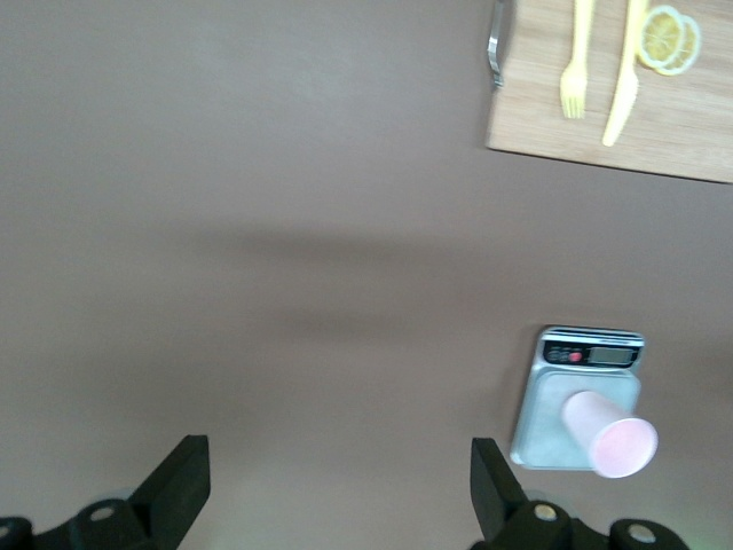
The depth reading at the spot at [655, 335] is 59 cm.
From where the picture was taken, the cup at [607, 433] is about 48 cm away.
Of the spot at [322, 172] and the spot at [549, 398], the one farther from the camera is the spot at [549, 398].
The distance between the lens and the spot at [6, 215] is 46 cm.
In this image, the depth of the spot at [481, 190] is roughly 51 cm.
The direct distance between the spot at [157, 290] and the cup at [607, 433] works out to 52 cm.
